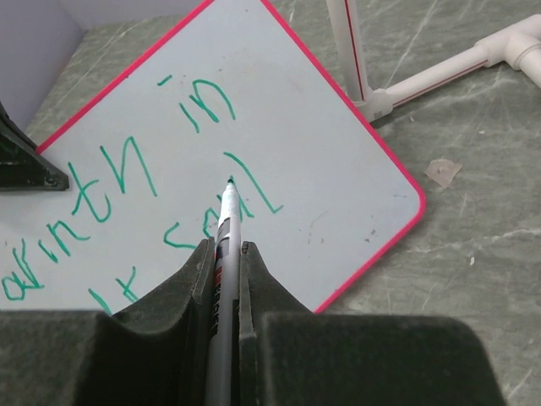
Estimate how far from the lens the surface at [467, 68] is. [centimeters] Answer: 45.0
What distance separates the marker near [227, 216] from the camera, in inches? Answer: 6.3
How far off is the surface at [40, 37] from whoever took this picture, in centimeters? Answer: 79.2
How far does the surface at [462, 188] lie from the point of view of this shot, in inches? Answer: 16.1
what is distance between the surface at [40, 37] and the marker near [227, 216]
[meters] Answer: 0.896
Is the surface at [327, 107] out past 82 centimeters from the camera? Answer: no
